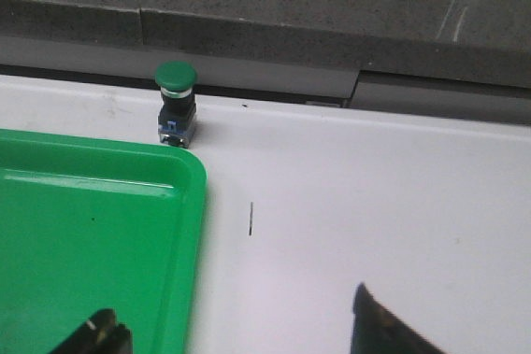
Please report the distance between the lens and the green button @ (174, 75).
Roughly 41.7 centimetres from the viewpoint.
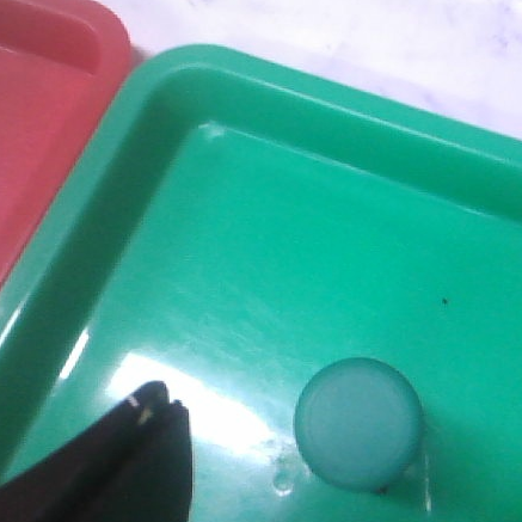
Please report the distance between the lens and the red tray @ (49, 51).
Roughly 30.4 centimetres from the viewpoint.
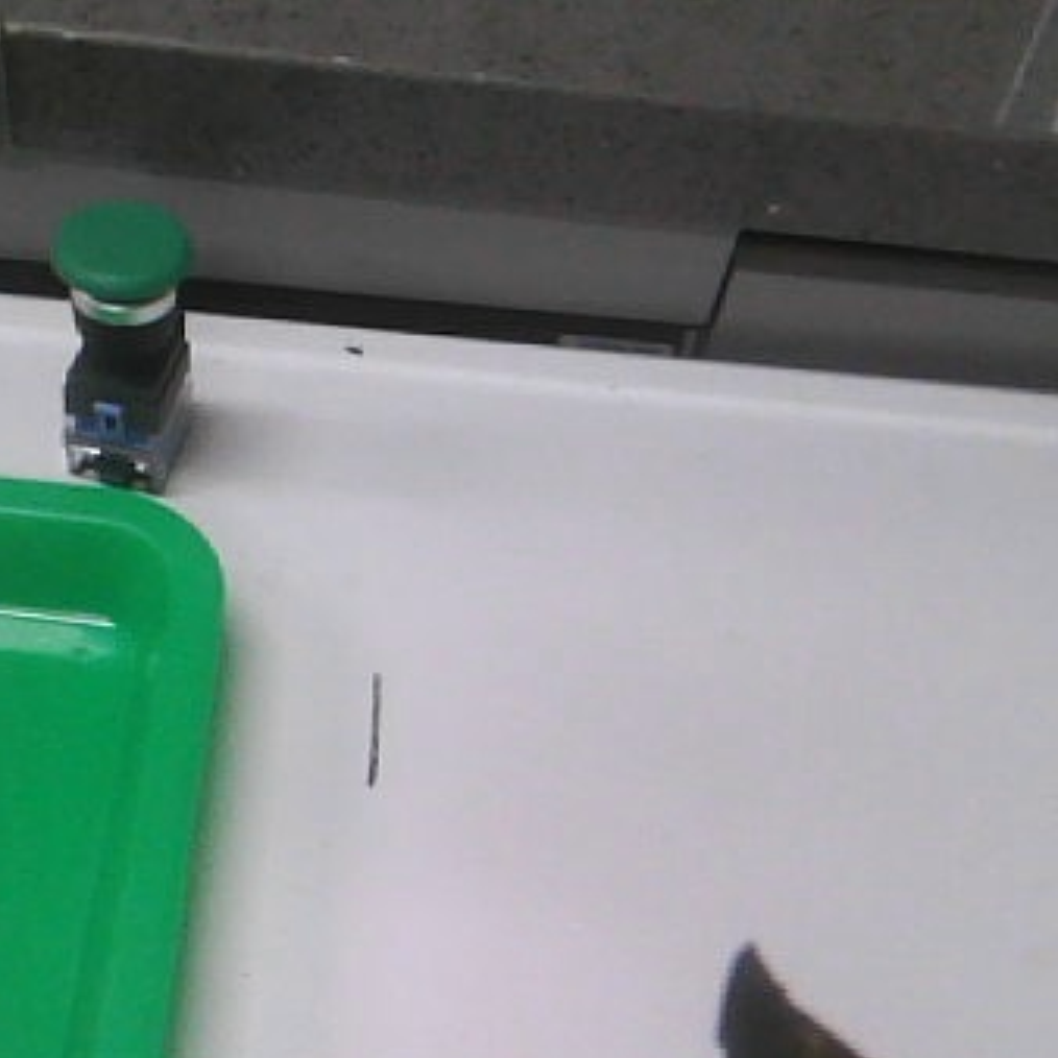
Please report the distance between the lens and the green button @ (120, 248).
Roughly 41.6 centimetres from the viewpoint.
